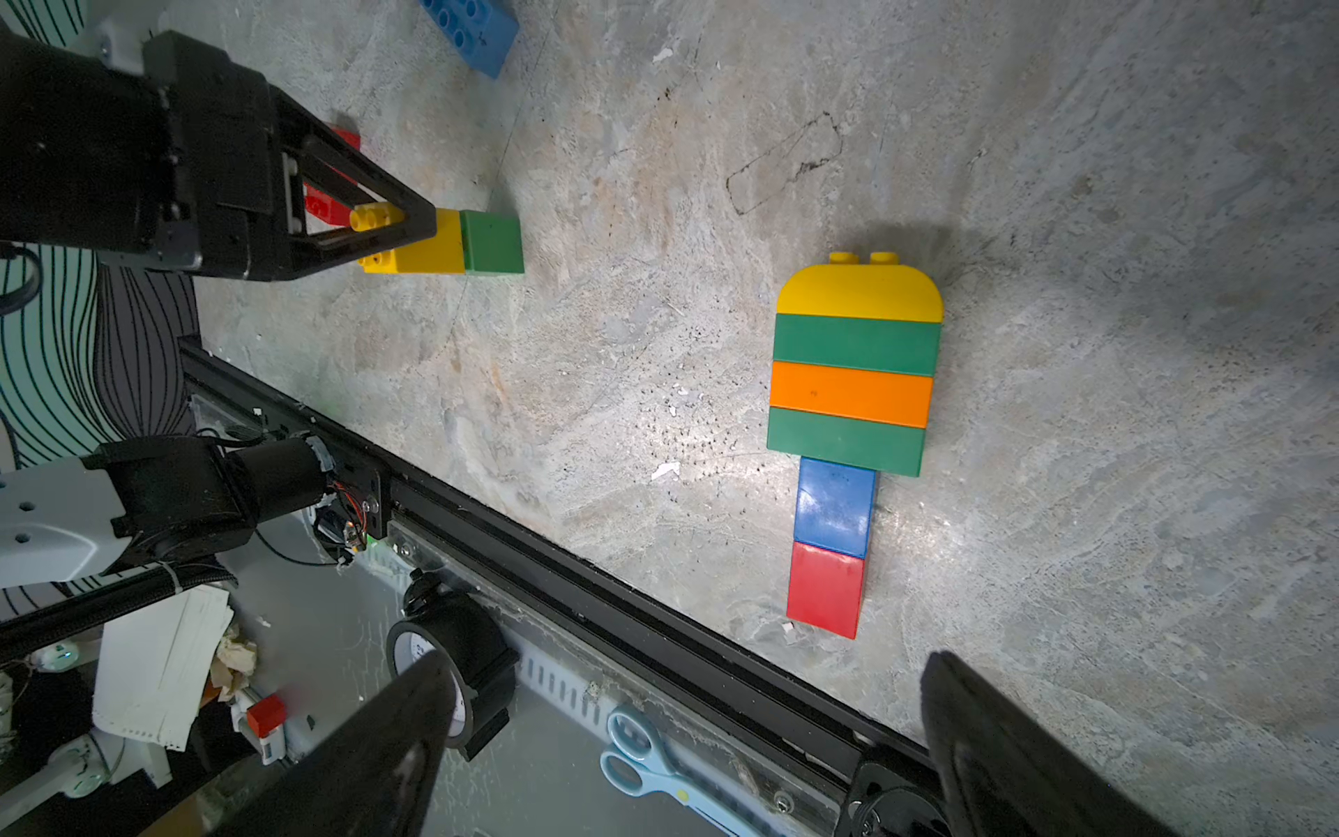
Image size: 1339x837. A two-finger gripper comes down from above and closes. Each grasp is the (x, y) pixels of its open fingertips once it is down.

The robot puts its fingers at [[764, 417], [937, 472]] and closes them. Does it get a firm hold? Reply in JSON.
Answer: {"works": true}

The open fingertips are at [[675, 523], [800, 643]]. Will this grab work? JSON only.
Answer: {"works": false, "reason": "misses"}

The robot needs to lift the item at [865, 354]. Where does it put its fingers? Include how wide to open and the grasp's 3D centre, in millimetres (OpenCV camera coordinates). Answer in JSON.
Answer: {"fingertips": [[760, 429], [948, 458]], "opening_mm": 84, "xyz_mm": [78, 13, 222]}

